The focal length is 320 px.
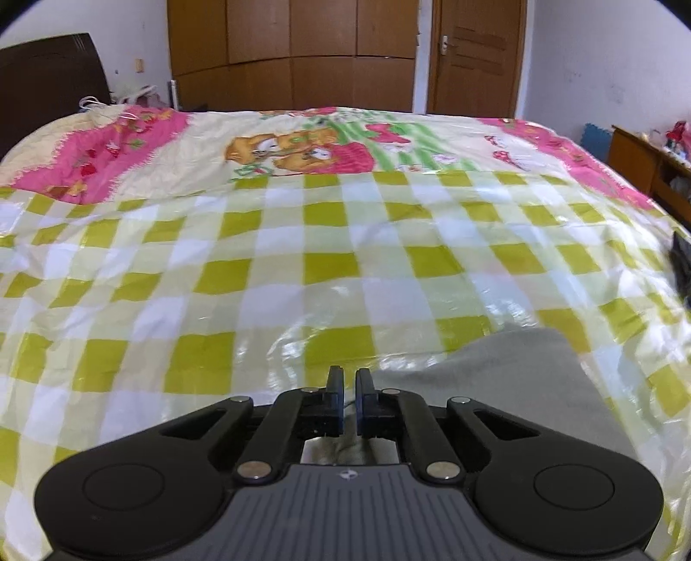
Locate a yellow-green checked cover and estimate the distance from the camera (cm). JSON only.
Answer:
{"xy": [328, 268], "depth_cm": 31.9}

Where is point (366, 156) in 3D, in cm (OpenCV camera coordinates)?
(3.4, -26.8, 55.7)

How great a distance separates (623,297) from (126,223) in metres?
0.677

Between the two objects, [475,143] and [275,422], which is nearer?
[275,422]

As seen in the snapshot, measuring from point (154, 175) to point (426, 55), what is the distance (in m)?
2.547

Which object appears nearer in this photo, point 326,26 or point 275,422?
point 275,422

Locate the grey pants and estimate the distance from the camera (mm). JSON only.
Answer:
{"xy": [510, 384], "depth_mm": 196}

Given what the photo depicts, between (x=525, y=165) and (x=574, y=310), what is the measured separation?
0.446m

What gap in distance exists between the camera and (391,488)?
5.5cm

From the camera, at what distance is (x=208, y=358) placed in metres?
0.232

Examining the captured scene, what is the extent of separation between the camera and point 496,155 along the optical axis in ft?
2.030

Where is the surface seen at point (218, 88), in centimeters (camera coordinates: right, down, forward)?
(-87.1, -141.9, 168.6)

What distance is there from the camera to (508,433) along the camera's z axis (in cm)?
7.6

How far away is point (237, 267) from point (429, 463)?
0.981 feet

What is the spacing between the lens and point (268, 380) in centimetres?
22.3

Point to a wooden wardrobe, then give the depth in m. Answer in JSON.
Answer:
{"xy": [294, 52], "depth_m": 1.596}

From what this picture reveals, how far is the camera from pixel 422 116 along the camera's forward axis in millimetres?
948

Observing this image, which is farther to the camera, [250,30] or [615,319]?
[250,30]

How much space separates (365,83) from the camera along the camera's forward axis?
179.9cm

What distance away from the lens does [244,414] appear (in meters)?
0.085

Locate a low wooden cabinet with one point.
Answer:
(644, 164)

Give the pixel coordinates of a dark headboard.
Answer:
(48, 82)
